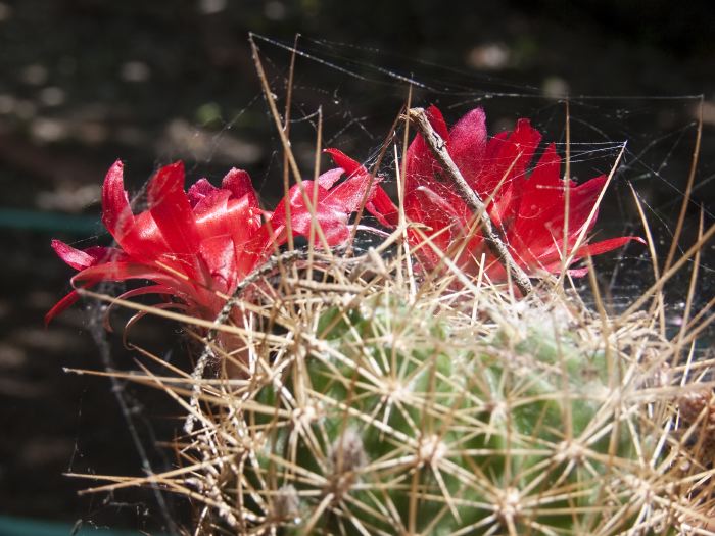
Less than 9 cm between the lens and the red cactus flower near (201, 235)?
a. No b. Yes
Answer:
a
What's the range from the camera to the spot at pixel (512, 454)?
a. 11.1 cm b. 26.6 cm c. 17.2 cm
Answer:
c
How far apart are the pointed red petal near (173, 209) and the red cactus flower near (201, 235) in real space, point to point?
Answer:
0.6 cm
